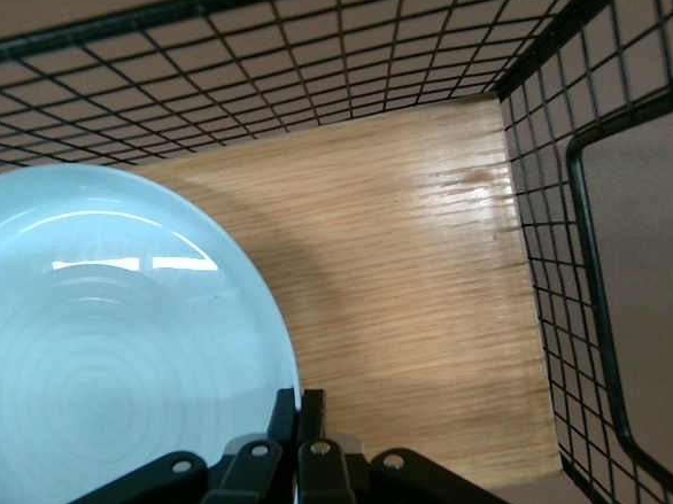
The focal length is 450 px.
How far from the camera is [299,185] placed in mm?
173

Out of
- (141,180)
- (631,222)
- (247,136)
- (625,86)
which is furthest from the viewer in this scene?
(631,222)

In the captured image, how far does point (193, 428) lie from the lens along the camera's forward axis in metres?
0.168

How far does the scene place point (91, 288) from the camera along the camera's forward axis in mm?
166

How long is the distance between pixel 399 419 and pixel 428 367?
0.024 meters

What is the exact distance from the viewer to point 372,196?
6.76 inches

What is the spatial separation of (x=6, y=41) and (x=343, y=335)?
0.441 feet

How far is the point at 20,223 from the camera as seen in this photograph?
16.4cm

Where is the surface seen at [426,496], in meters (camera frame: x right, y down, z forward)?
(0.020, 0.053, 0.096)

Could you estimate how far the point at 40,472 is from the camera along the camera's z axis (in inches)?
6.80

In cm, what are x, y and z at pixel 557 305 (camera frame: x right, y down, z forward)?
(8.5, 2.1, 17.2)

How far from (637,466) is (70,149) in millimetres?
220

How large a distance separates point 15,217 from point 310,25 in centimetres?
12.9

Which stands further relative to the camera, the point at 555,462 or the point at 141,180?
the point at 555,462

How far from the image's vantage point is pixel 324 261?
0.174 metres

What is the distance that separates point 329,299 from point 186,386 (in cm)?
6.4

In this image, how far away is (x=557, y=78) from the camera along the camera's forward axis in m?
0.309

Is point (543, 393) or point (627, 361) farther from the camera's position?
point (627, 361)

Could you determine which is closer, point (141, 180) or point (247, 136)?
point (141, 180)

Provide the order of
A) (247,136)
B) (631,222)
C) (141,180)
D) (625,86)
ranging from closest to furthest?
(625,86)
(141,180)
(247,136)
(631,222)

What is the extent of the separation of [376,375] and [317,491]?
85 mm

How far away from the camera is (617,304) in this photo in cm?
32.5

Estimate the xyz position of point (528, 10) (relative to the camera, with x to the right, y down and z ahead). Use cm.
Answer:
(5.2, -6.6, 12.1)
